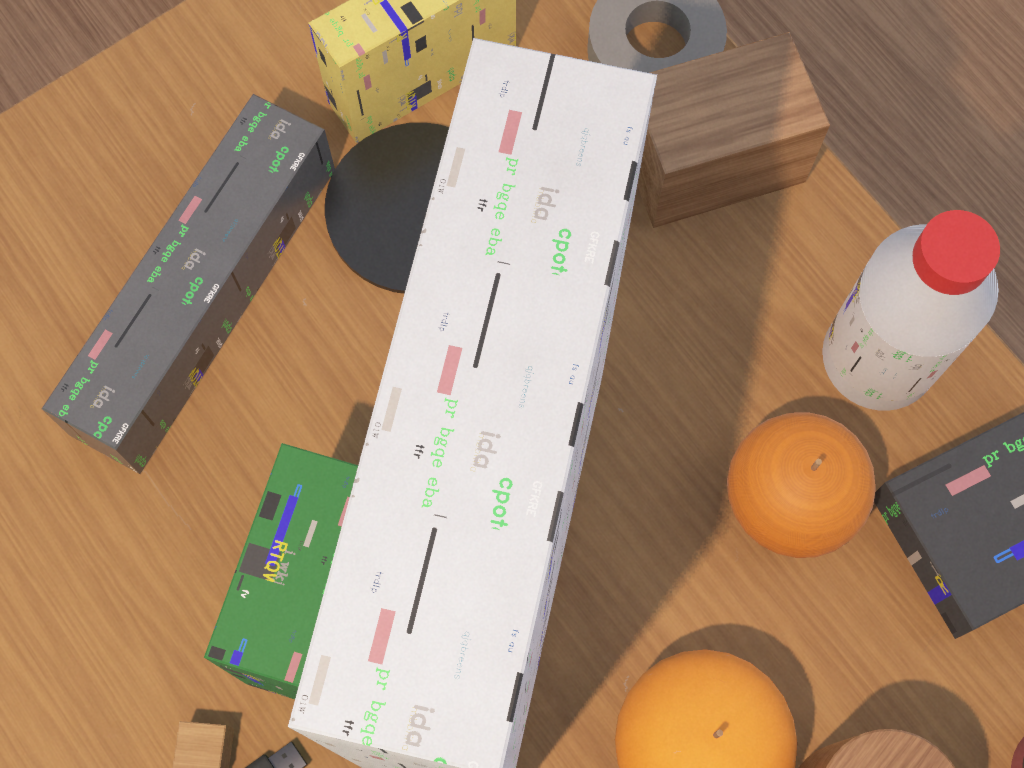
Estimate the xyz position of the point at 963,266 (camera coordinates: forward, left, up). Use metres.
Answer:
(0.550, -0.171, 0.045)

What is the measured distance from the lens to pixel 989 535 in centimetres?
62.1

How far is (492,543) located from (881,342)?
0.286 metres

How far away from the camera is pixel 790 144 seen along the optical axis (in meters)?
0.652

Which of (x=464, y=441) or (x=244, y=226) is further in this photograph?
(x=244, y=226)

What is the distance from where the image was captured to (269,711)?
62.6 centimetres

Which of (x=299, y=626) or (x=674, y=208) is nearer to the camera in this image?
(x=299, y=626)

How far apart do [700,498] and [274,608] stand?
208 mm

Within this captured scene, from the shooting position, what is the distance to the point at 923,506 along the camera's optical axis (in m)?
0.624

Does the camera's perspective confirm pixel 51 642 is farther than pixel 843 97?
No

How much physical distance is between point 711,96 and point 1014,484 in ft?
0.708

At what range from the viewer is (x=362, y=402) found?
669 mm

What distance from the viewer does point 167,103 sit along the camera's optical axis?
716 mm

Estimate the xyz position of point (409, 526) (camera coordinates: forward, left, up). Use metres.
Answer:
(0.370, 0.026, -0.036)

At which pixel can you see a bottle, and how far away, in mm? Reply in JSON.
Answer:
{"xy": [913, 310], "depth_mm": 574}

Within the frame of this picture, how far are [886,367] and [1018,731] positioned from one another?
0.547 ft

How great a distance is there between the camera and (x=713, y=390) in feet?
2.198

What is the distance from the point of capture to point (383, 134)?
706 millimetres
